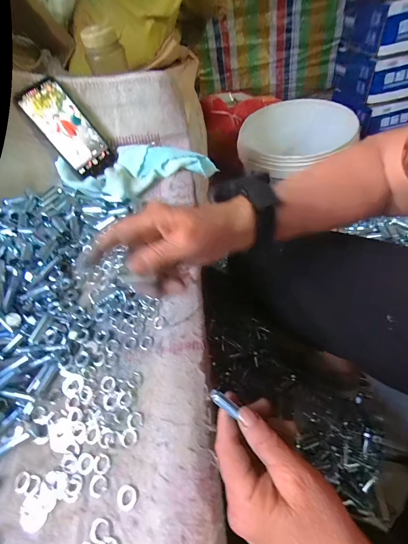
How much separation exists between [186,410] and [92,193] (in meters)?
0.358

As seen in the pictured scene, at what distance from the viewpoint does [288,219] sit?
26.9 centimetres

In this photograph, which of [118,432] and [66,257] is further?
[66,257]

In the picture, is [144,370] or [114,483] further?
[144,370]

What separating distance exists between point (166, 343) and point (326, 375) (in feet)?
1.575

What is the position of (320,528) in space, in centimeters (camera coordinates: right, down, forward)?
(7.0, 15.4, 15.8)

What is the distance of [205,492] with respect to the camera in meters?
0.205

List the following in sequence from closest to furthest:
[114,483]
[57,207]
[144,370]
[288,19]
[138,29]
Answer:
[114,483], [144,370], [57,207], [138,29], [288,19]

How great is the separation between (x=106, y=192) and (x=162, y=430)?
345mm

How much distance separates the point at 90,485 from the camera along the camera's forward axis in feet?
0.727

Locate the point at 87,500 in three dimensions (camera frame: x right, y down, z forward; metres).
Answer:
(-0.095, 0.186, 0.216)

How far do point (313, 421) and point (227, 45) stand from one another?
128.5 cm

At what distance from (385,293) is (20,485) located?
20.28 inches

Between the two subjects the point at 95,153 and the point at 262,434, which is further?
the point at 95,153

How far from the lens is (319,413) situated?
564 mm

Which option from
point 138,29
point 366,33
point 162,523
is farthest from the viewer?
point 366,33

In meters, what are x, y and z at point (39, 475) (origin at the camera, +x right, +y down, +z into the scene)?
(-0.144, 0.178, 0.232)

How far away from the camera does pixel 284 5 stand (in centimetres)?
92.8

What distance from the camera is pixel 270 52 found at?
1.026 metres

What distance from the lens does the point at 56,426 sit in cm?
25.1

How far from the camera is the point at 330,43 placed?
37.06 inches

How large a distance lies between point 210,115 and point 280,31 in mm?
536

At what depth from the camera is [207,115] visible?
80.7 centimetres
